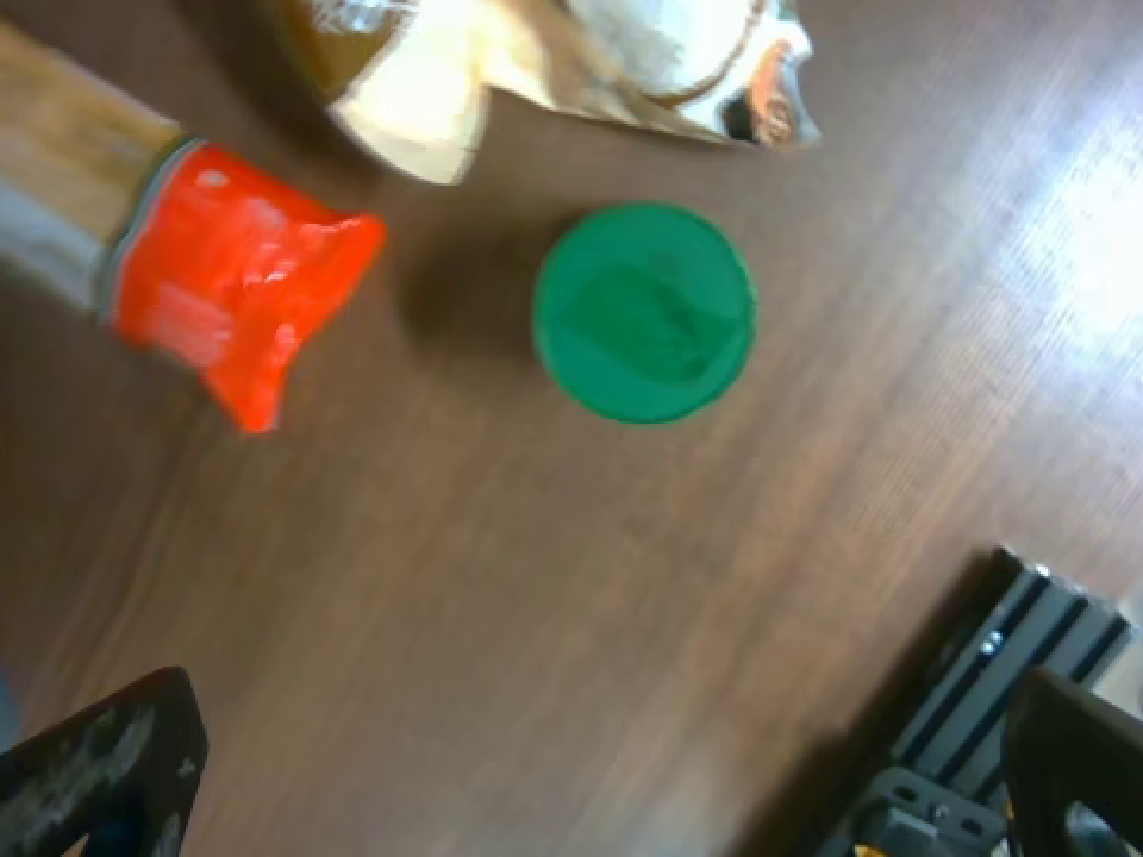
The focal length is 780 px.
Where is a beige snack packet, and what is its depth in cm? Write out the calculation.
Pixel: (677, 67)
Endpoints: (320, 91), (796, 91)
Span in pixels = 796 - 320 = 476 px
True span ≈ 16.5 cm
Distance from the camera = focal length * true span / span in pixels = 780 * 16.5 / 476 = 27.0 cm
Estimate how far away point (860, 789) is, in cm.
33.9
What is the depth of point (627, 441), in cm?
32.4
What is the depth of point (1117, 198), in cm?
29.5
